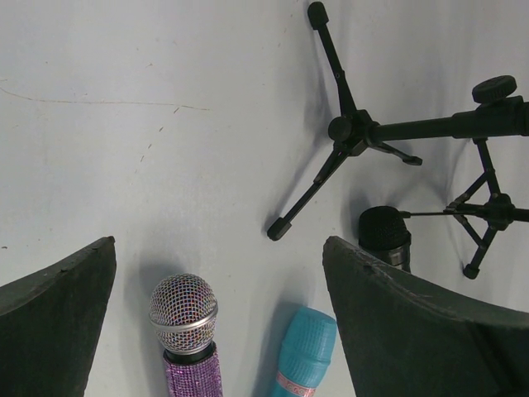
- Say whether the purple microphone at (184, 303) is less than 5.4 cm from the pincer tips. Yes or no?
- no
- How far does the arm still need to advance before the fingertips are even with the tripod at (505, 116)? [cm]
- 9.6 cm
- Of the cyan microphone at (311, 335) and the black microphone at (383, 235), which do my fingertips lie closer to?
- the cyan microphone
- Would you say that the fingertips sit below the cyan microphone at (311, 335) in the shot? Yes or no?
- no
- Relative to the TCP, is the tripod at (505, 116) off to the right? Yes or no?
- yes
